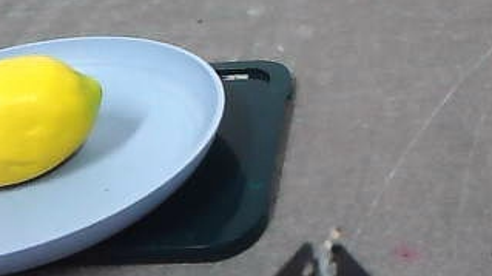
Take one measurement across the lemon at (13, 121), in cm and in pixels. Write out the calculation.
Physical size ≈ 6.0 cm
Endpoints: (13, 57), (13, 184)
Apparent size = 184 − 57 = 127 px
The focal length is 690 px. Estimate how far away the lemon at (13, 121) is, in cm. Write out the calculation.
Distance = focal length × physical size ÷ apparent size = 690 × 6.0 ÷ 127 = 32.6 cm
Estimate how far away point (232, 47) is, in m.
0.463
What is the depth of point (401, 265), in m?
0.286
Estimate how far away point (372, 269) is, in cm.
28.7
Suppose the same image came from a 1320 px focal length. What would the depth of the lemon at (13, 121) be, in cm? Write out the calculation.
Distance = focal length × physical size ÷ apparent size = 1320 × 6.0 ÷ 127 = 62.4 cm
